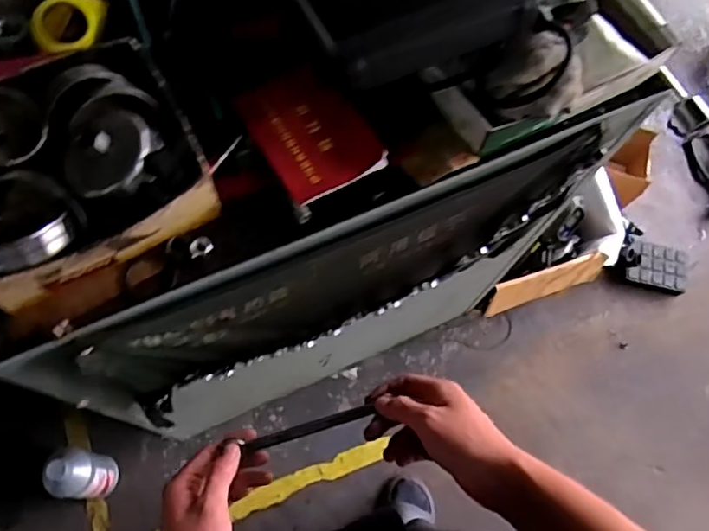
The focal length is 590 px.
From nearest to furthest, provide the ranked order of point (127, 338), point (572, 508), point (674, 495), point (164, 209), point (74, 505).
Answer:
point (572, 508) < point (164, 209) < point (127, 338) < point (74, 505) < point (674, 495)

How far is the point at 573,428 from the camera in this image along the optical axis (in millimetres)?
1508

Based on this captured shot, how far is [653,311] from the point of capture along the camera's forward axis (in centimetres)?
158.7

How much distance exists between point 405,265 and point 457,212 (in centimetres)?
8.3

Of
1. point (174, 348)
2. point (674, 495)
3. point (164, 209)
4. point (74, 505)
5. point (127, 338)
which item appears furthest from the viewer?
point (674, 495)

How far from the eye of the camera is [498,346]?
1549 mm

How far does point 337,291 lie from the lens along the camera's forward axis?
0.631m

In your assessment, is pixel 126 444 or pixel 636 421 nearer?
pixel 126 444

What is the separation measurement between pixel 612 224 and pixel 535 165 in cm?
89.3

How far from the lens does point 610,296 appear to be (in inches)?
62.28

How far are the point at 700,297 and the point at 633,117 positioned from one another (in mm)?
1182

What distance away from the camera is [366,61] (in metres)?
0.467

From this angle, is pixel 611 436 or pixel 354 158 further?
pixel 611 436

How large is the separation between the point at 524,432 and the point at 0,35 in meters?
1.386

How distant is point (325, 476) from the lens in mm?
1383

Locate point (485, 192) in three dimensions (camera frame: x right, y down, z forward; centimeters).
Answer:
(13.5, -7.6, 61.8)

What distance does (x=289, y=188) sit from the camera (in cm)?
54.3

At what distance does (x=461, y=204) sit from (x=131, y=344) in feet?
1.157

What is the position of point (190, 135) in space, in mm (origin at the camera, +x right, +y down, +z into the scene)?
(-139, -111, 492)

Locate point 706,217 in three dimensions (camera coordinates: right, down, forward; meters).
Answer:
(0.996, -0.136, 1.728)

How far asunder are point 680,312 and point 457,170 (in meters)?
1.290

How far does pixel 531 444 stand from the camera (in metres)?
1.500

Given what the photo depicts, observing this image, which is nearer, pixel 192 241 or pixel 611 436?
pixel 192 241
